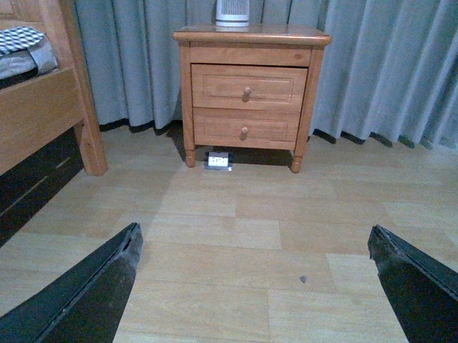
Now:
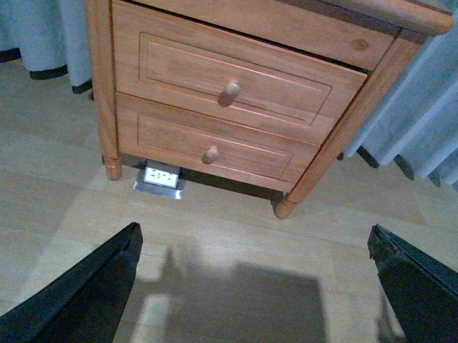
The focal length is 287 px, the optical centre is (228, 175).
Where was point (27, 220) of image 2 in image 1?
hidden
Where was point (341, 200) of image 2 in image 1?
hidden
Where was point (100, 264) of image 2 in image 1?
on the gripper
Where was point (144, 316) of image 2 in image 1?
out of view
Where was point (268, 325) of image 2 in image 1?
out of view
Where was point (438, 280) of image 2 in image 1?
on the gripper
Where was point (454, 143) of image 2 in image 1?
out of view
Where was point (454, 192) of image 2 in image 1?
out of view
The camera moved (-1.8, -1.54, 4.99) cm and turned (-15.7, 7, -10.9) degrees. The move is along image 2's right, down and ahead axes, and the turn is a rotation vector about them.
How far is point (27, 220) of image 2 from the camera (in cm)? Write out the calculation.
Same point in image 1: hidden, so can't triangulate
Depth ≈ 55.9 cm
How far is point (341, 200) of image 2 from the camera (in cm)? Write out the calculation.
Same point in image 1: hidden, so can't triangulate
Depth ≈ 81.3 cm
